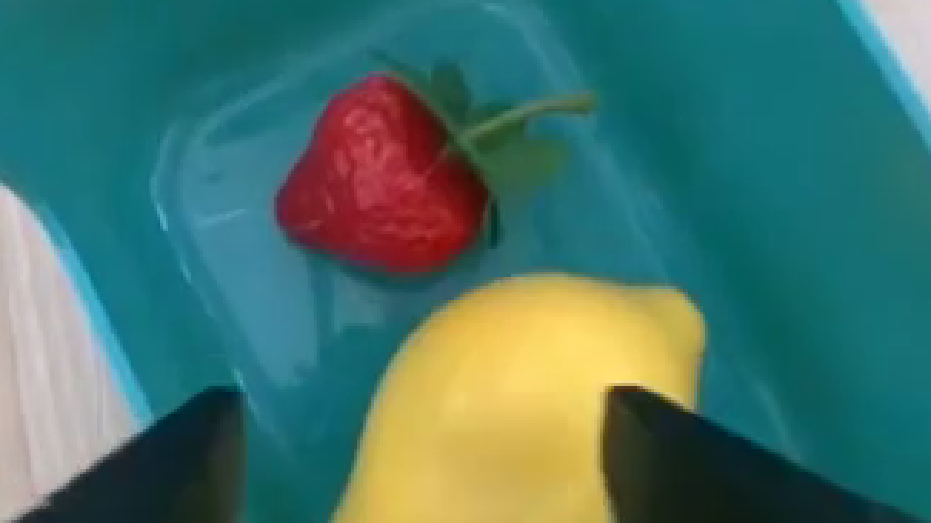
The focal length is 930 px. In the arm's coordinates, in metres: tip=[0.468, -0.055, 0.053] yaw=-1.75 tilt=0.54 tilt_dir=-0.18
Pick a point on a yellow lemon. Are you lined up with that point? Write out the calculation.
Yellow lemon: at (475, 492)
Spot straight below the gripper: (431, 436)
Gap right in the image ≈ 0.005 m
Gap up in the image ≈ -0.007 m
Image right, in the arm's axes = (cos(yaw), sin(yaw)) = (cos(-1.75), sin(-1.75)) = (-0.178, -0.984)
Image up, in the arm's axes = (-sin(yaw), cos(yaw)) = (0.984, -0.178)
Move = gap right × image right + gap up × image up = 0.005 × (-0.178, -0.984) + (-0.007) × (0.984, -0.178) = (-0.008, -0.004) m
Goal = tip + move = (0.468, -0.055) + (-0.008, -0.004) = (0.460, -0.059) m
Distance to move = √((-0.008)² + (-0.004)²) = 0.009 m
Lined up (within 0.02 m)? 0.009 < 0.02, so yes
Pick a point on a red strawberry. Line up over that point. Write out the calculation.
Red strawberry: at (386, 204)
Spot straight below the gripper: (431, 436)
Gap right in the image ≈ -0.005 m
Gap up in the image ≈ 0.034 m
Image right, in the arm's axes = (cos(yaw), sin(yaw)) = (cos(-1.75), sin(-1.75)) = (-0.178, -0.984)
Image up, in the arm's axes = (-sin(yaw), cos(yaw)) = (0.984, -0.178)
Move = gap right × image right + gap up × image up = -0.005 × (-0.178, -0.984) + 0.034 × (0.984, -0.178) = (0.034, -0.001) m
Goal = tip + move = (0.468, -0.055) + (0.034, -0.001) = (0.502, -0.056) m
Distance to move = √(0.034² + (-0.001)²) = 0.034 m
Lined up before moving (within 0.02 m)? 0.034 ≥ 0.02, so no
